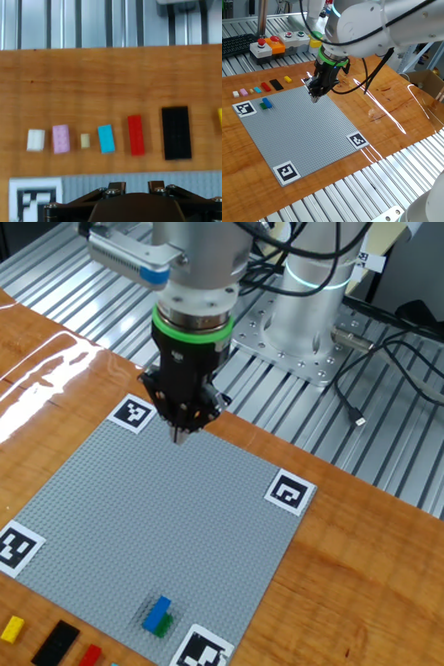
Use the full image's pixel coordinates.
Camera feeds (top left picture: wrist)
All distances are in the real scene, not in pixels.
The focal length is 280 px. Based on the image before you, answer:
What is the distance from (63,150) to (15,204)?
9.3cm

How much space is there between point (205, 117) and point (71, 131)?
0.554 ft

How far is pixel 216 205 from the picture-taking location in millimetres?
121

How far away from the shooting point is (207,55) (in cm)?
33.7

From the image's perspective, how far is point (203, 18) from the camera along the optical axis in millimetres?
344

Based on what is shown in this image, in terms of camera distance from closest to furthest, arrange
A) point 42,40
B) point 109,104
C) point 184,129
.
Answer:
point 184,129 → point 109,104 → point 42,40

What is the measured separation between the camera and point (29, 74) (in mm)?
375

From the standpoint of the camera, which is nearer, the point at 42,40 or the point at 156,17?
the point at 156,17

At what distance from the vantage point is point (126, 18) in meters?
0.361

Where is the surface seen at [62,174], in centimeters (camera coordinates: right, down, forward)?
(-6.1, 7.9, 35.7)

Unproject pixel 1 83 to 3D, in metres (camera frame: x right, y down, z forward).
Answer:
(-0.142, -0.036, 0.381)

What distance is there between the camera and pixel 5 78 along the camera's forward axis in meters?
0.380

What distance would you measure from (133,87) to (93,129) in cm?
7.2

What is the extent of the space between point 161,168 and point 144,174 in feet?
0.071

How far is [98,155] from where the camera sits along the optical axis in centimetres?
35.1

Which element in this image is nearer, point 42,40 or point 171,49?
point 171,49

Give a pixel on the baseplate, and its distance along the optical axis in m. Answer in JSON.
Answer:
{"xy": [197, 183], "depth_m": 0.326}

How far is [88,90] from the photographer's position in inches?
14.17
